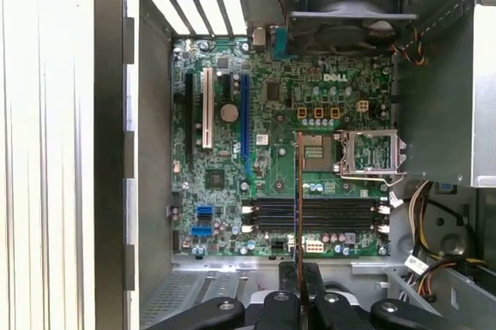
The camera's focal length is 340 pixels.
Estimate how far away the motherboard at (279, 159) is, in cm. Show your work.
Actual size ~ 22.6 cm
Edges: (278, 255), (281, 53)
Size in the image = sqrt((281 - 278)**2 + (255 - 53)**2) = 202 px
Distance = focal length * actual size / size in the image = 340 * 22.6 / 202 = 38.0 cm
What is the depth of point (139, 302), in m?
0.23
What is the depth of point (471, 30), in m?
0.24
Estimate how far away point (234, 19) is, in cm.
32.6
